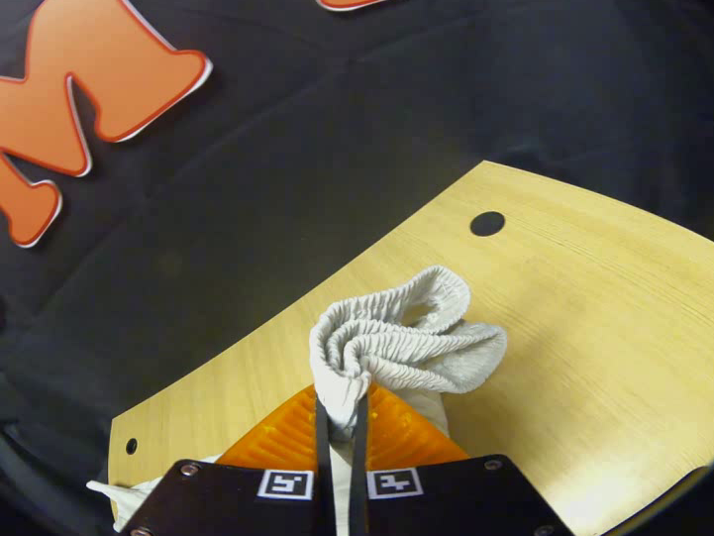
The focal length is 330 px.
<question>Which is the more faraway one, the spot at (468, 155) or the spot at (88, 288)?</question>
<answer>the spot at (468, 155)</answer>
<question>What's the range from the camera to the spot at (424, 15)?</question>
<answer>0.349 meters</answer>
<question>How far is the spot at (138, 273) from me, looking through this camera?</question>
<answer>0.395 meters</answer>
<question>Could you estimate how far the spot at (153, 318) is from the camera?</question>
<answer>0.428 meters</answer>
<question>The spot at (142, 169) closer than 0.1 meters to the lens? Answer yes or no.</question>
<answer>no</answer>
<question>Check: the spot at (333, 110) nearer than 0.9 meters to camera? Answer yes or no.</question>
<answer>yes</answer>
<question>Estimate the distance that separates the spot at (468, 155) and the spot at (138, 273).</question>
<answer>0.598 meters</answer>
